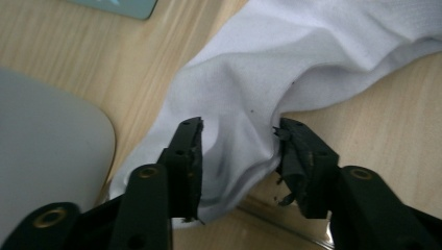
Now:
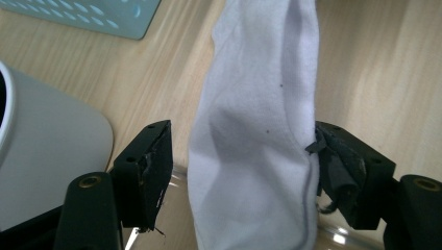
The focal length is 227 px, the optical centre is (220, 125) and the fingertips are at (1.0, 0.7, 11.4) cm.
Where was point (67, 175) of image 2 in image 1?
[62, 179]
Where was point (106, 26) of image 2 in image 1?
[105, 2]
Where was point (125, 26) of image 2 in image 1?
[128, 3]
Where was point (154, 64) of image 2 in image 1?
[163, 50]
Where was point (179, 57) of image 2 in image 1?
[194, 43]
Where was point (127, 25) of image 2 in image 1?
[130, 2]
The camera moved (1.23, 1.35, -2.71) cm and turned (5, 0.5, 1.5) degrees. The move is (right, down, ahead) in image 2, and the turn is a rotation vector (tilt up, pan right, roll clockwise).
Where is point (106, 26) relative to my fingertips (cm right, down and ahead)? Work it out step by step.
Same point in image 1: (105, 2)
Lens distortion: small
Corrected for the turn = (105, 2) rotated by (-5, -0.5, -1.5) degrees = (104, 29)
Parallax in y = 29 - 26 = 3 px, too small to triangulate
Estimated depth: about 17.8 cm
Right of the camera = (x - centre x) * depth / focal length = (106 - 220) * 17.8 / 227 = -8.9 cm
Down from the camera = (y - centre y) * depth / focal length = (26 - 125) * 17.8 / 227 = -7.8 cm
From the fingertips = (right, down, depth) - fingertips = (-8.9, -7.8, 17.8) - (1.0, 0.7, 11.4) = (-9.9, -8.5, 6.4) cm
Would closing now pinch that exact spot? no
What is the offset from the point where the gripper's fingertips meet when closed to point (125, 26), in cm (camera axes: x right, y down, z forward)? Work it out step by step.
Same point in image 1: (128, 3)
Lens distortion: small
Corrected for the turn = (128, 3) rotated by (-5, -0.5, -1.5) degrees = (127, 29)
Parallax in y = 29 - 26 = 3 px, too small to triangulate
Estimated depth: about 16.9 cm
Right of the camera = (x - centre x) * depth / focal length = (125 - 220) * 16.9 / 227 = -7.1 cm
Down from the camera = (y - centre y) * depth / focal length = (26 - 125) * 16.9 / 227 = -7.4 cm
From the fingertips = (right, down, depth) - fingertips = (-7.1, -7.4, 16.9) - (1.0, 0.7, 11.4) = (-8.1, -8.1, 5.5) cm
Would closing now pinch that exact spot? no
